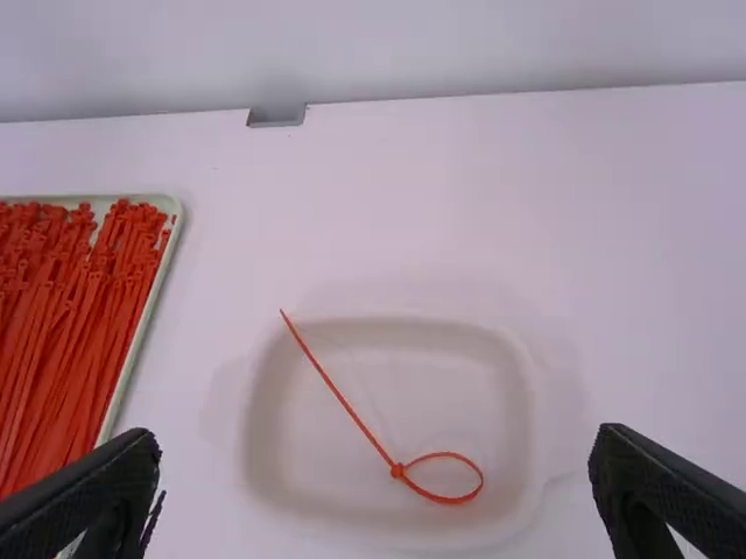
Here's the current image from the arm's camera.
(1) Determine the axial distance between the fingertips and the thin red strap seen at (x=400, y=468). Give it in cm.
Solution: 14.8 centimetres
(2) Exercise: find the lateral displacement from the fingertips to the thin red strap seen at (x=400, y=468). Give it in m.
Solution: 0.016 metres right
